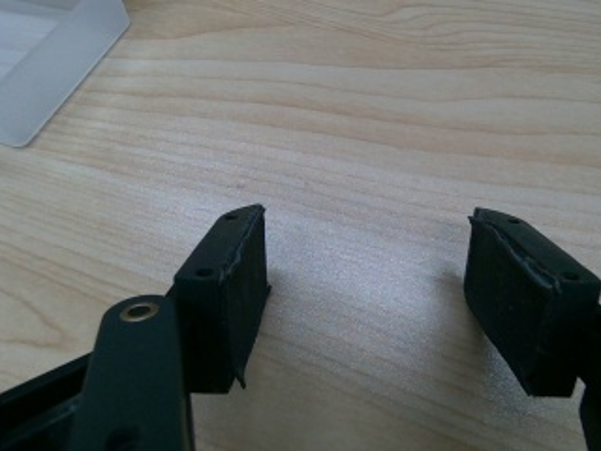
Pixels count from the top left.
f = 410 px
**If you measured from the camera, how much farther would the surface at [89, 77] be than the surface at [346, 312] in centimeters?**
4.9 cm

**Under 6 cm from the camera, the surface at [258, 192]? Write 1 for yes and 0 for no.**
0

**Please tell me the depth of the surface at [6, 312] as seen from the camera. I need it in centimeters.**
11.0 cm

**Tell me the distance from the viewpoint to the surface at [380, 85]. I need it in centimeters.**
14.3 cm

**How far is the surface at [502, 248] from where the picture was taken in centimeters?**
7.5 cm

